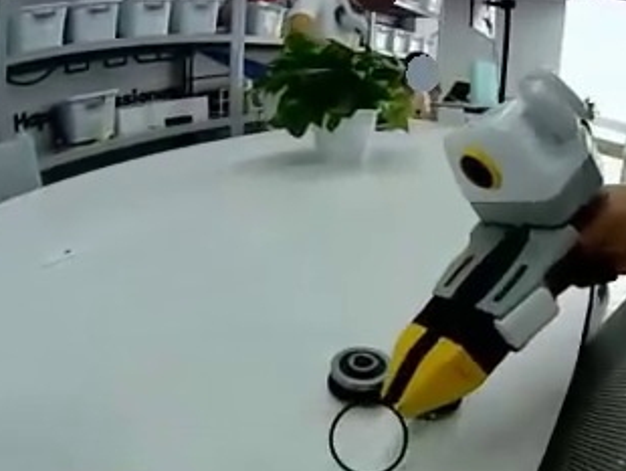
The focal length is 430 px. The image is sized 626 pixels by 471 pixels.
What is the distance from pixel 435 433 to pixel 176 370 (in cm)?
19.0

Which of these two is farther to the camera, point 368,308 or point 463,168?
point 368,308

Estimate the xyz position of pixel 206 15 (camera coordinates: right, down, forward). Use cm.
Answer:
(-68.3, -132.4, 228.5)

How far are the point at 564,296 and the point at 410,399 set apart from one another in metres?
0.282

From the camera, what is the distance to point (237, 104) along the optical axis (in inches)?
106.27

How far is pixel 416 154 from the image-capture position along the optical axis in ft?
3.670

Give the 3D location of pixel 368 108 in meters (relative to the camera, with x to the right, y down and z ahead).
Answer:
(0.114, -0.286, 0.923)

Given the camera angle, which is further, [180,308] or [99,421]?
[180,308]

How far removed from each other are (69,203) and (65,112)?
68.00 inches

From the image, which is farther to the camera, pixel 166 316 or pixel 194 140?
pixel 194 140

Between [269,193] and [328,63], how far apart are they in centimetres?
35.7

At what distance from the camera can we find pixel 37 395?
267mm

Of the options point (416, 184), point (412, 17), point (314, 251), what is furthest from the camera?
point (412, 17)

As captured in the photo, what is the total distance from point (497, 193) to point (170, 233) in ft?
1.517

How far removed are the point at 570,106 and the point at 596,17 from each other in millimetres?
6086

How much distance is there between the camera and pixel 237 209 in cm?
66.0

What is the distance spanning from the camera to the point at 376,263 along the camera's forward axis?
18.30 inches

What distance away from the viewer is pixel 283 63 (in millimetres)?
922

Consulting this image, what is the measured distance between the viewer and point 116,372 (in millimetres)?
296

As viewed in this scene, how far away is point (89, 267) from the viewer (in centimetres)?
47.9

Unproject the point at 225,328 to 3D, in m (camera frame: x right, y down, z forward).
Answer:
(-0.075, 0.075, 0.350)

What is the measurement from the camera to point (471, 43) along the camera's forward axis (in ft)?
17.358

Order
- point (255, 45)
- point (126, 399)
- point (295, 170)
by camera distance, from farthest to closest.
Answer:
point (255, 45)
point (295, 170)
point (126, 399)
